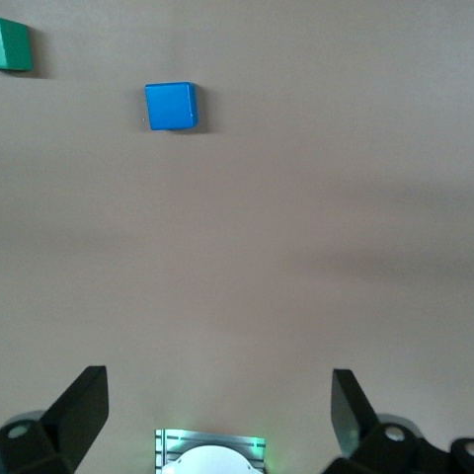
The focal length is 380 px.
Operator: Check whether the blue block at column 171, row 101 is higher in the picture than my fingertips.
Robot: Yes.
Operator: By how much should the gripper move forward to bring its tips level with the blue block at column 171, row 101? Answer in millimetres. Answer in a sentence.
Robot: The along-axis distance from the fingertips to the blue block at column 171, row 101 works out to 286 millimetres.
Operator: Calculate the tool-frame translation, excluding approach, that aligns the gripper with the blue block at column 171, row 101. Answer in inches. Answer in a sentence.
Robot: The in-plane displacement from the gripper axis to the blue block at column 171, row 101 amounts to 2.9 inches to the left and 7.2 inches up.
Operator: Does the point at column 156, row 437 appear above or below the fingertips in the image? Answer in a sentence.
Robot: The point at column 156, row 437 appears below the fingertips in the image.
